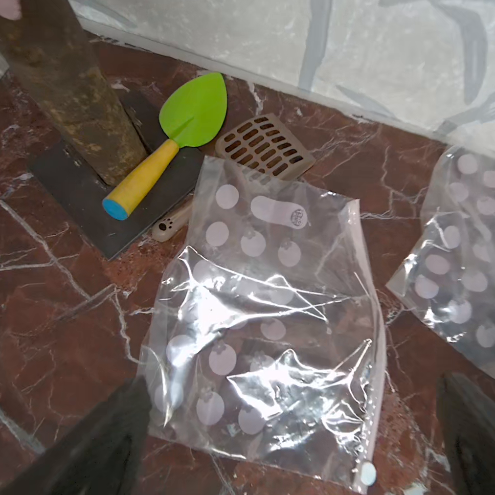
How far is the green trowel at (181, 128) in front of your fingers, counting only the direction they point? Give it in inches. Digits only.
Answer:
12.5
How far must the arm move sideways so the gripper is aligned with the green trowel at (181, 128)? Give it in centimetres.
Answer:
left by 13.0
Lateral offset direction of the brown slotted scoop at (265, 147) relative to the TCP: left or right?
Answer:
left
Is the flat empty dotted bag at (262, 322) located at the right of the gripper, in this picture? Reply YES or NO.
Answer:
NO.
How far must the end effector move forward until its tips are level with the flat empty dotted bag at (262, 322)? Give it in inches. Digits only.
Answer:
7.0
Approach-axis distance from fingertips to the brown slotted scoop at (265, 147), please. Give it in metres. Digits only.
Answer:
0.308
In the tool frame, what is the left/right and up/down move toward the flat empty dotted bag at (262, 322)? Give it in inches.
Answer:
left by 1.2 and down by 5.9
